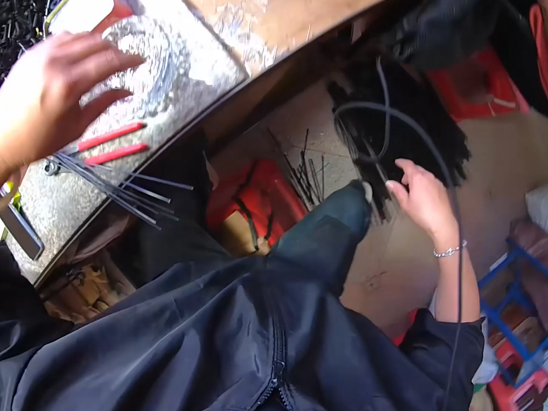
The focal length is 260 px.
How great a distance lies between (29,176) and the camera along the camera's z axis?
12.33 inches

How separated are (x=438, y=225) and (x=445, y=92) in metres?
0.838

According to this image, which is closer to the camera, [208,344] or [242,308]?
[208,344]

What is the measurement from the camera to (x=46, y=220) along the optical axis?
333 mm

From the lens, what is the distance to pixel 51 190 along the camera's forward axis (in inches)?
12.35

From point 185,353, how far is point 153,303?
7.4cm

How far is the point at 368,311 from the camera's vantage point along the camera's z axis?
4.380 ft

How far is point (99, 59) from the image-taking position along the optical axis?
11.5 centimetres

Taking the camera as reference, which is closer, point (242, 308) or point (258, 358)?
point (258, 358)

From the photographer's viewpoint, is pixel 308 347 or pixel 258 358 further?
pixel 308 347

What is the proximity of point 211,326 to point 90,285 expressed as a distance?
1.378 m

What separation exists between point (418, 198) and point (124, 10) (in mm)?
471

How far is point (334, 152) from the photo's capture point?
1.045 metres

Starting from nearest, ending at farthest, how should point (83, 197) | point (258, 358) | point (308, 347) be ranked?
point (258, 358) < point (308, 347) < point (83, 197)

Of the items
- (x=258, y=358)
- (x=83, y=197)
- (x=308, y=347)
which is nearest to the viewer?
(x=258, y=358)

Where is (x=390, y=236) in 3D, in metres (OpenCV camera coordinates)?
(0.566, 0.154, 1.177)

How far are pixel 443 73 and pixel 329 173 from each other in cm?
64.4

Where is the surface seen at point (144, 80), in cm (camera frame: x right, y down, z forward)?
(-14.8, -14.5, 25.2)

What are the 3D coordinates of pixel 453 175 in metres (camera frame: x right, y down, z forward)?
(0.884, -0.133, 1.064)

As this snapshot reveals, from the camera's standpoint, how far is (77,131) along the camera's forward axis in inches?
5.25

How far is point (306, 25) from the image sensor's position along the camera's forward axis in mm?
257

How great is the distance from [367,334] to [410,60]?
364 millimetres

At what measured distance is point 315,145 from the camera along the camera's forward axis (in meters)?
1.044
